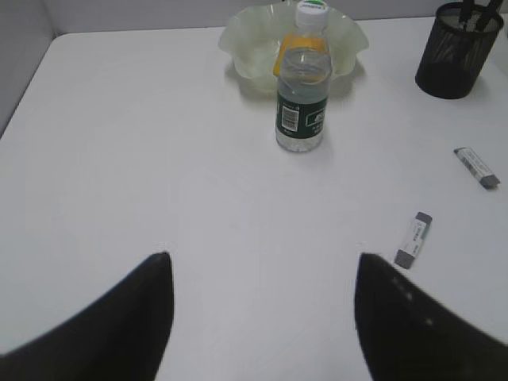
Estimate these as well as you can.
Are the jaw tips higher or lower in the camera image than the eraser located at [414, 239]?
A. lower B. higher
A
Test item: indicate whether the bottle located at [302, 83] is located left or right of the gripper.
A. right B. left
A
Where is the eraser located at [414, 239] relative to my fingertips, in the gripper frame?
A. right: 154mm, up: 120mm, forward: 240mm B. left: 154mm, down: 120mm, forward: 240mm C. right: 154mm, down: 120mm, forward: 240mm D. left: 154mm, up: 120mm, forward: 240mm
C
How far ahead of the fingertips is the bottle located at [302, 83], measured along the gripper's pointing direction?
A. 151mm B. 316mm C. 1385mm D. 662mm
B
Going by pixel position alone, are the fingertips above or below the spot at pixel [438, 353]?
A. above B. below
A
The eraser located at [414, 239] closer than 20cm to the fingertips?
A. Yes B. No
B
